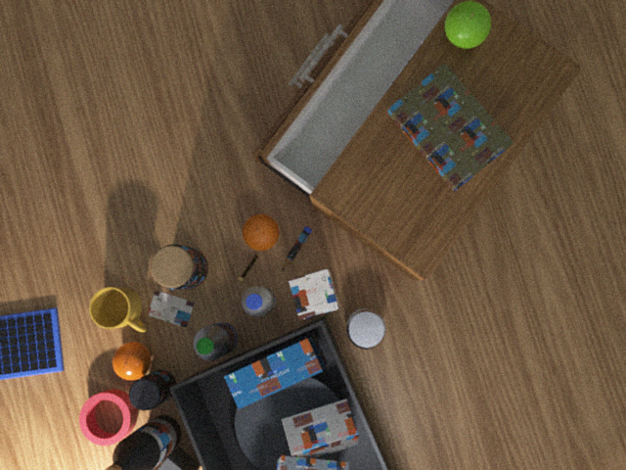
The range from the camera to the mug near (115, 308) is 1.4 m.
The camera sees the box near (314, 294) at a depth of 1.1 m.
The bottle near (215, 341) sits 1.2 m from the camera.
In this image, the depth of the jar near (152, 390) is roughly 1.2 m.
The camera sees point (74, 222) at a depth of 1.4 m.
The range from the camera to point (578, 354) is 1.3 m.
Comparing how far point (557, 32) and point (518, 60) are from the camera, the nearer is point (518, 60).
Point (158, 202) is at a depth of 1.4 m.
